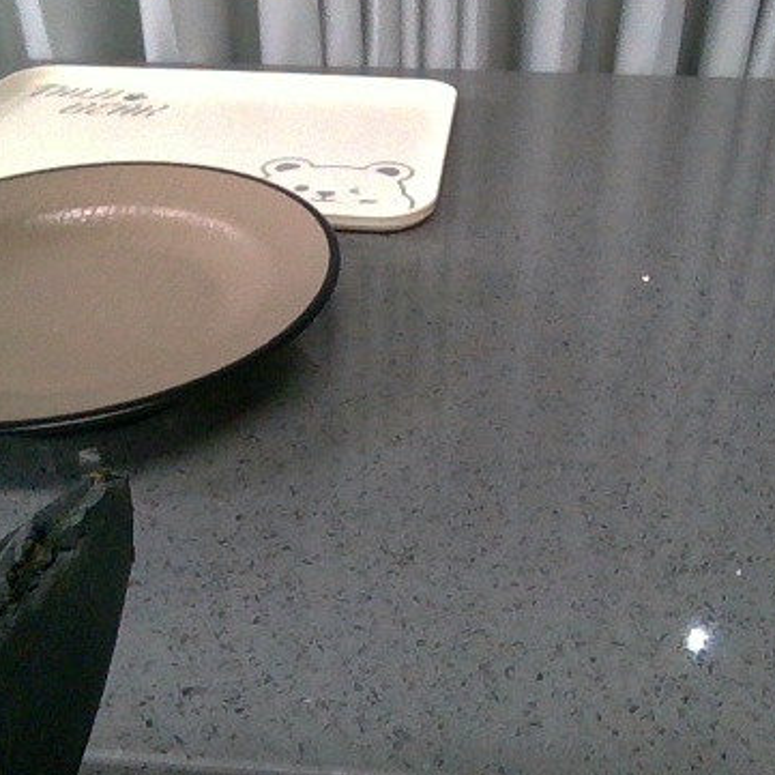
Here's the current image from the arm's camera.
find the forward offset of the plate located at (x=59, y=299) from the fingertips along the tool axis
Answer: Approximately 26.0 cm.
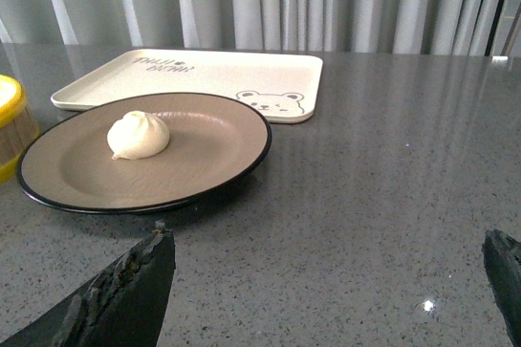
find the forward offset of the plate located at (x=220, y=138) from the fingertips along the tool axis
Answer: Approximately 28.3 cm.
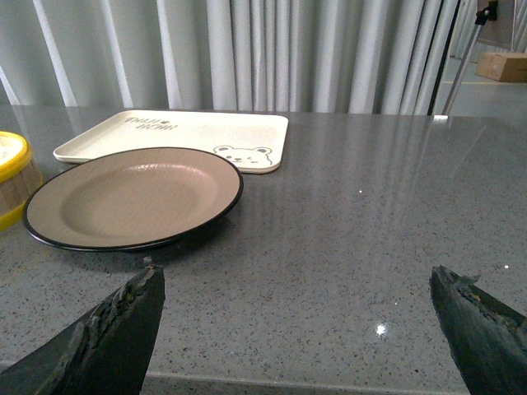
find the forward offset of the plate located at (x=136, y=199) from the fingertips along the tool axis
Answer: Approximately 26.0 cm.
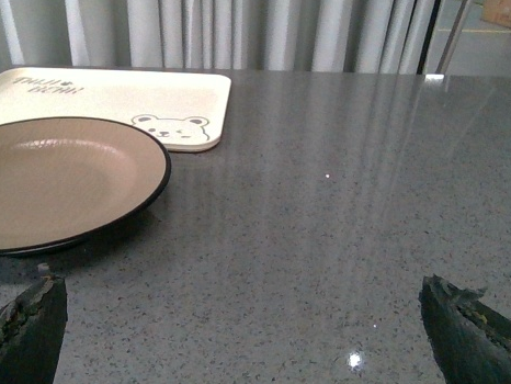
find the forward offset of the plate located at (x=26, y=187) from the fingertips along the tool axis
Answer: Approximately 26.0 cm.
